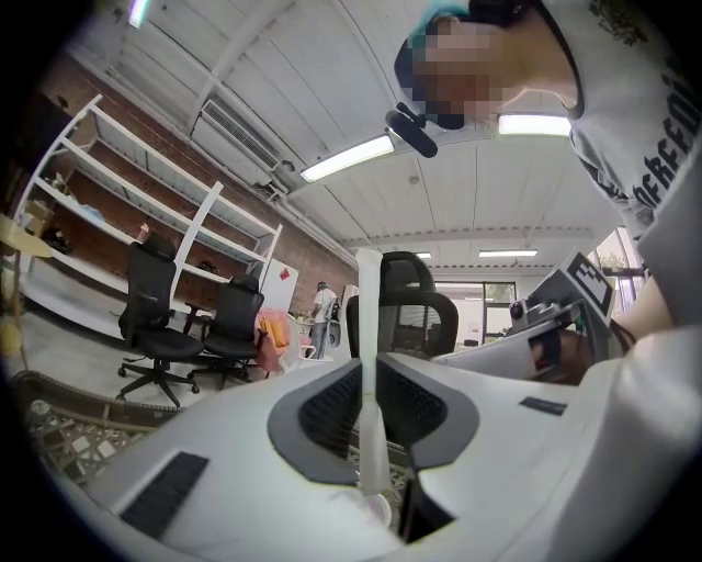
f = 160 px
So how far away from us is the point at column 370, row 330 in this picture?

Around 0.11 m.

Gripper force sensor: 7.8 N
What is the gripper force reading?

The gripper force reading is 7.8 N.

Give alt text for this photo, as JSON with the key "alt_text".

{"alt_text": "Fisheye view from a gripper in a workshop-like room with white shelves, office chairs and people."}

What's the camera depth reading for the spot at pixel column 234, row 150?

Around 1.39 m.

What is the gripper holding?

The gripper is holding a long, thin, whitish strip-like object upright between its jaws.

Tell me how far it is between the spot at pixel column 490, row 250 and the point at column 370, row 330.

Around 4.13 m.

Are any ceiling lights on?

Yes, several ceiling lights are on.

